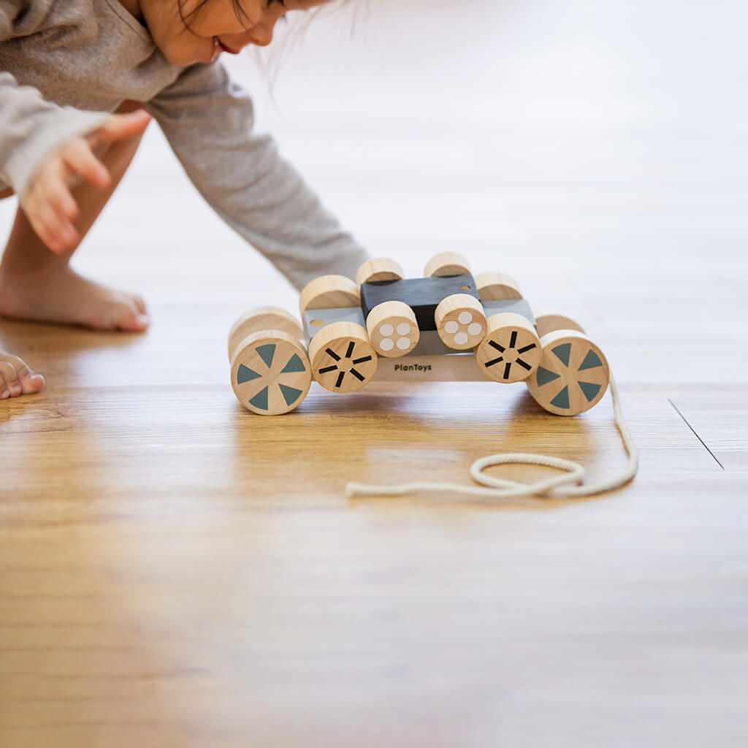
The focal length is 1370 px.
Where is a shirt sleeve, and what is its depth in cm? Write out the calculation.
Position in the image: (250, 177)
Edge pixels: (172, 85), (347, 275)
Span in pixels = sqrt((347 - 172)^2 + (275 - 85)^2) = 258 px
Real span ≈ 18.3 cm
Distance = focal length * real span / span in pixels = 1370 * 18.3 / 258 = 97.2 cm
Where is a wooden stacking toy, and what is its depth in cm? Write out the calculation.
Position in the image: (413, 339)
Edge pixels: (231, 339), (599, 348)
Span in pixels = sqrt((599 - 231)^2 + (348 - 339)^2) = 368 px
Real span ≈ 22.0 cm
Distance = focal length * real span / span in pixels = 1370 * 22.0 / 368 = 81.9 cm
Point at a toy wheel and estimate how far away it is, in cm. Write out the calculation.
Position in the image: (569, 373)
Edge pixels: (562, 415), (575, 331)
Span in pixels = sqrt((575 - 562)^2 + (415 - 331)^2) = 85 px
Real span ≈ 5.1 cm
Distance = focal length * real span / span in pixels = 1370 * 5.1 / 85 = 82.2 cm
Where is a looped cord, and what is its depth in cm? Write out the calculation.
Position in the image: (514, 486)
Edge pixels: (350, 497), (637, 457)
Span in pixels = sqrt((637 - 350)^2 + (497 - 457)^2) = 290 px
Real span ≈ 15.8 cm
Distance = focal length * real span / span in pixels = 1370 * 15.8 / 290 = 74.6 cm
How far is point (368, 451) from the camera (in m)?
0.787
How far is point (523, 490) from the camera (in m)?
0.738
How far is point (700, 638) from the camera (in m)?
0.650
